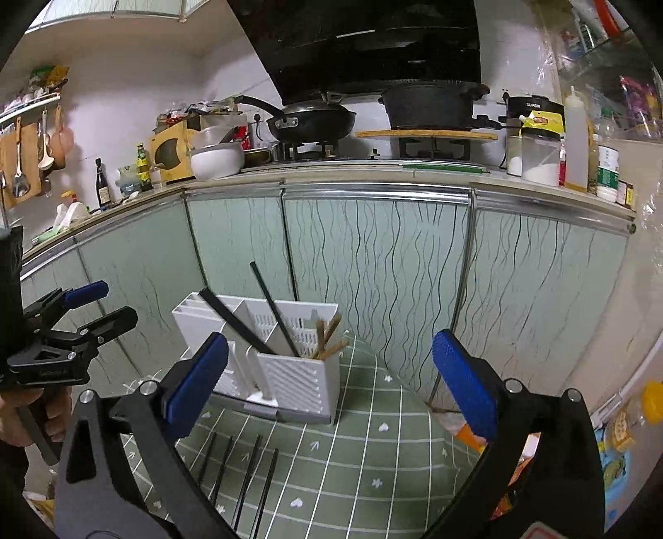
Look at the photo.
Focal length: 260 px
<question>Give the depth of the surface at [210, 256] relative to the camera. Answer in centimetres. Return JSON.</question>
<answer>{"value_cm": 86.3}</answer>
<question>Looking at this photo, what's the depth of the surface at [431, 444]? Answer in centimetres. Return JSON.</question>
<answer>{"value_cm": 28.1}</answer>
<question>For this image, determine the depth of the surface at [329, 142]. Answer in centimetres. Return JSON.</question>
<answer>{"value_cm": 82.1}</answer>
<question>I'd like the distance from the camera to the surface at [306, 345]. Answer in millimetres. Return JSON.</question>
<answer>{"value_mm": 361}</answer>
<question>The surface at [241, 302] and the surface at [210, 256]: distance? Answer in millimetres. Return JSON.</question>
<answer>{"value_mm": 609}</answer>
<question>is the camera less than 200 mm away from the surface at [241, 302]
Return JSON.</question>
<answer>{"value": false}</answer>
